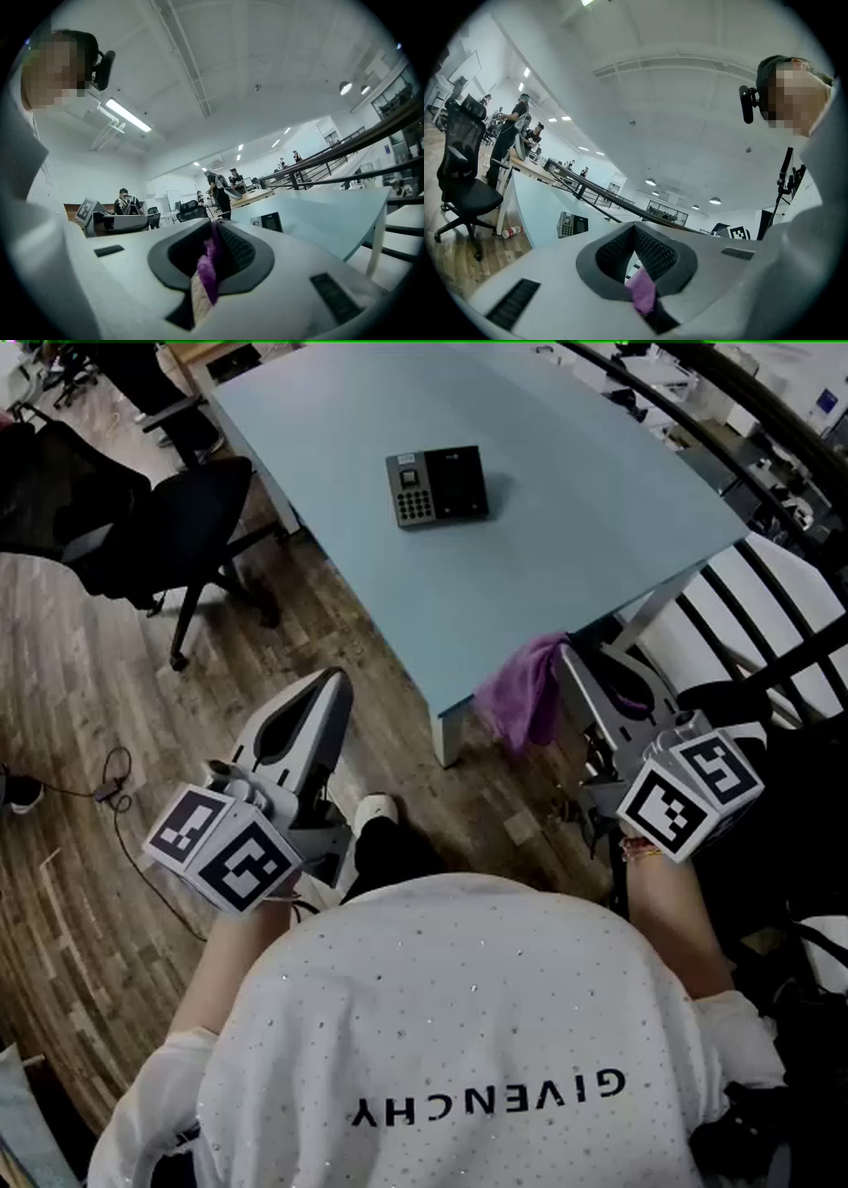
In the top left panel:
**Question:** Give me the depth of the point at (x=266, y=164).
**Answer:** approx. 530.7 cm

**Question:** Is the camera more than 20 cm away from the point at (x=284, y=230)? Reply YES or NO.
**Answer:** YES

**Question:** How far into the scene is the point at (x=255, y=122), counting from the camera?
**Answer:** approx. 284.5 cm

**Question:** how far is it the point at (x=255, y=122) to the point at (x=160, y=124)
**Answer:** approx. 300.8 cm

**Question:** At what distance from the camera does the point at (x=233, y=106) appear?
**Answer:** approx. 303.7 cm

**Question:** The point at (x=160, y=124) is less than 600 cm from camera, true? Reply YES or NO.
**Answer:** YES

